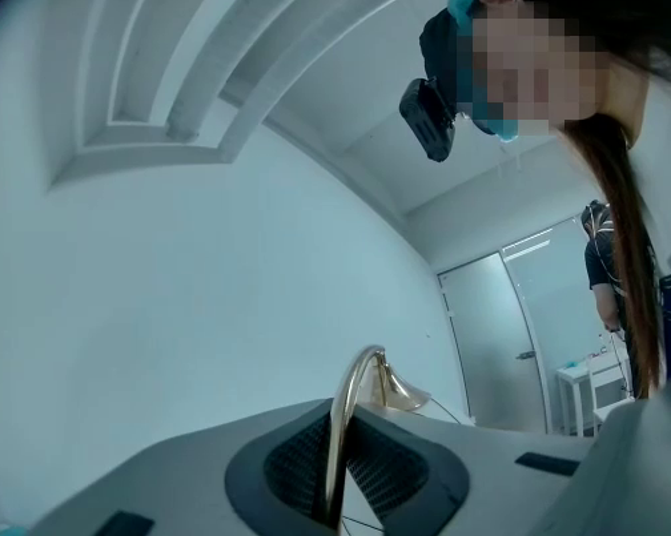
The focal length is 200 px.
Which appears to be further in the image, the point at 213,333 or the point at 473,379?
the point at 473,379

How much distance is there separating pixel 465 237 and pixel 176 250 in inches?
111.85

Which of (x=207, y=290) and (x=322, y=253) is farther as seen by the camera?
(x=322, y=253)

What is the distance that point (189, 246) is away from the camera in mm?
526

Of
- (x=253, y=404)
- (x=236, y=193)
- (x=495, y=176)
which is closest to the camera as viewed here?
(x=253, y=404)

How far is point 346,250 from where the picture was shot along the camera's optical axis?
114.4 centimetres

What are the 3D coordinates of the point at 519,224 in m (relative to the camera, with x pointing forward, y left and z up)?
(1.894, -2.196, 0.603)

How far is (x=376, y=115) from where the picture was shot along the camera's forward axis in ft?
5.51

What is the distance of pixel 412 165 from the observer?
7.532 ft

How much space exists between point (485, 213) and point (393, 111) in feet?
5.53

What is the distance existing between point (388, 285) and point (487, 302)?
161.8cm

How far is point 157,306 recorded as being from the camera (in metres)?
0.40

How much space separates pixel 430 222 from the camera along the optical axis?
2.72 meters

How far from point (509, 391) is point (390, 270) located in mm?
1968

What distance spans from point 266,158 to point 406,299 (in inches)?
52.45

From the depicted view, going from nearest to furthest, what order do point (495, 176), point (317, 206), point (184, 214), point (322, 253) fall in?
point (184, 214) → point (322, 253) → point (317, 206) → point (495, 176)

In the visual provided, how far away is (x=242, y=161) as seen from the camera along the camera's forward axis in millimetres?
827

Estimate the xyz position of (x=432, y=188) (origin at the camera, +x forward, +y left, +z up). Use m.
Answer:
(2.583, -1.324, 1.144)

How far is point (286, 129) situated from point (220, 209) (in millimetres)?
1265

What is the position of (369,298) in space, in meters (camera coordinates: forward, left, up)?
(1.117, -0.193, -0.173)

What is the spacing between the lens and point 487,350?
1828 millimetres

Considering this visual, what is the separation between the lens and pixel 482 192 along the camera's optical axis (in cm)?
230.0
